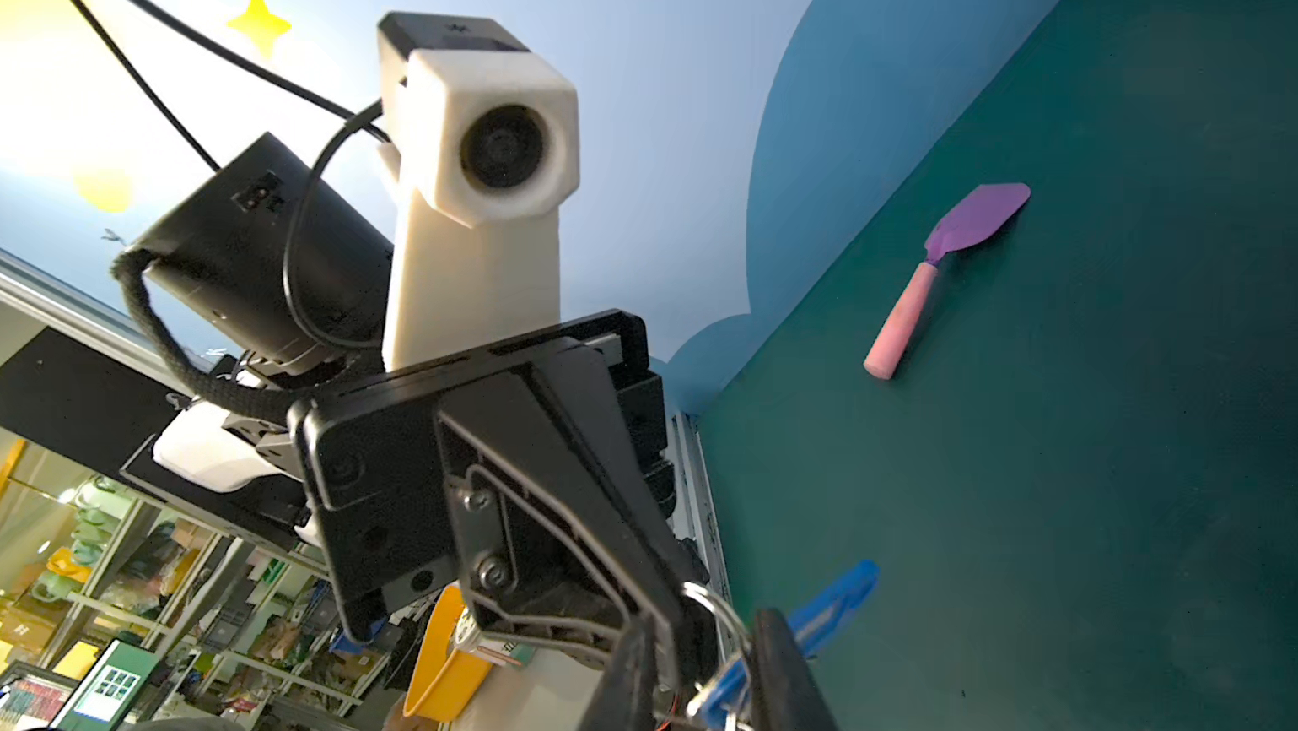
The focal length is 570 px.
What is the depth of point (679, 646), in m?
0.106
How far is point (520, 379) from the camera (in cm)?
14.2
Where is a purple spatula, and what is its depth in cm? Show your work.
Position in the image: (975, 219)
Edges: (864, 364), (1003, 184)
Apparent span = sqrt((1003 - 864)**2 + (364 - 184)**2) = 227 px
Real span ~ 19.7 cm
Depth = focal length * real span / apparent span = 570 * 19.7 / 227 = 49.5 cm
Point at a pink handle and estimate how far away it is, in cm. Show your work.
Position in the image: (902, 321)
Edges: (874, 376), (932, 265)
Apparent span = sqrt((932 - 874)**2 + (376 - 265)**2) = 125 px
Real span ~ 10.3 cm
Depth = focal length * real span / apparent span = 570 * 10.3 / 125 = 47.0 cm
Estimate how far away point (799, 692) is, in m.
0.074
